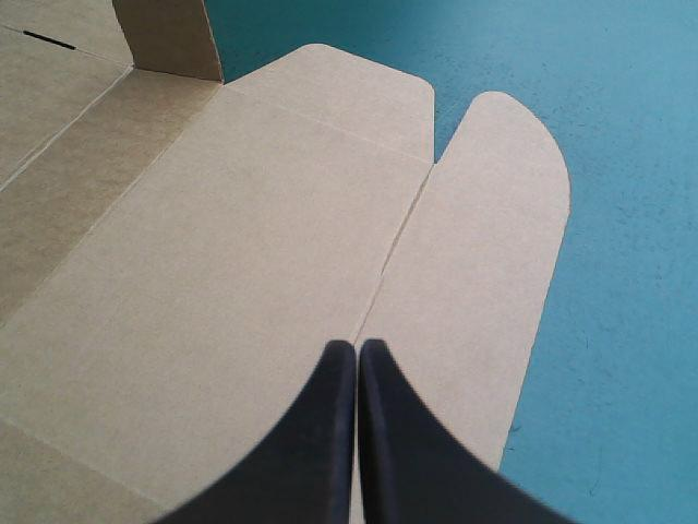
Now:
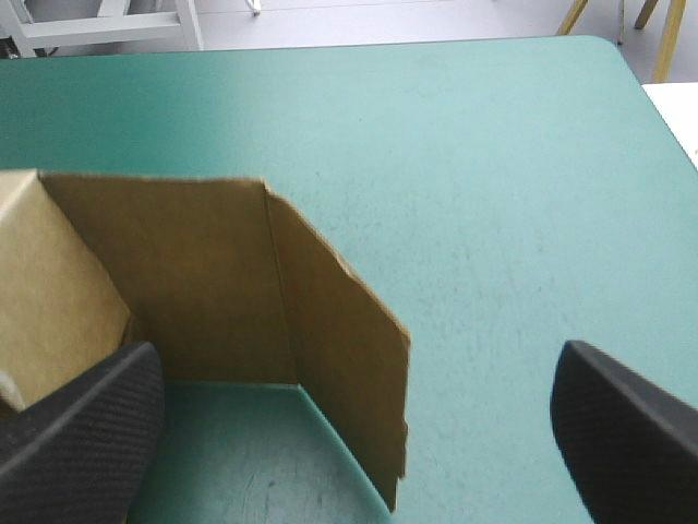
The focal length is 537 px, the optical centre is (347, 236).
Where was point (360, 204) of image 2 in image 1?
[581, 104]
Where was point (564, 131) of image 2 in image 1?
out of view
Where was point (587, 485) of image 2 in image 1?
on the gripper
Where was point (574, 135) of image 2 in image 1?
out of view
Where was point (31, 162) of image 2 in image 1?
out of view
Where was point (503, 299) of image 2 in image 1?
out of view
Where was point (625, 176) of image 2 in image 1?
out of view
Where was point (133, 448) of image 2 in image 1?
on the gripper
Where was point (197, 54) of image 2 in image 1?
out of view
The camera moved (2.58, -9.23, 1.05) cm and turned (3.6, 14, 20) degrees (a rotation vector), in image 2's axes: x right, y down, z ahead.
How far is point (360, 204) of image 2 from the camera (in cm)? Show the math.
Same point in image 1: (581, 104)
Lens distortion: small
With the camera's turn undone = (581, 104) rotated by (-3.6, -14, -20) degrees = (390, 101)
Disparity in y = 101 - 204 = -103 px
Pixels from centre = 101 - 236 = -135 px
Depth = (focal length * move down - pixels from centre * move ahead) / disparity = (537 * (-9.23) - (-135) * 1.05) / (-103) = (-4956.51 - (-141.75)) / (-103) = -4814.76 / (-103) = 46.7 cm
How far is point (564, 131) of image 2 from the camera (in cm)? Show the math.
Same point in image 1: out of view, so can't triangulate
Estimated depth ≈ 54.3 cm
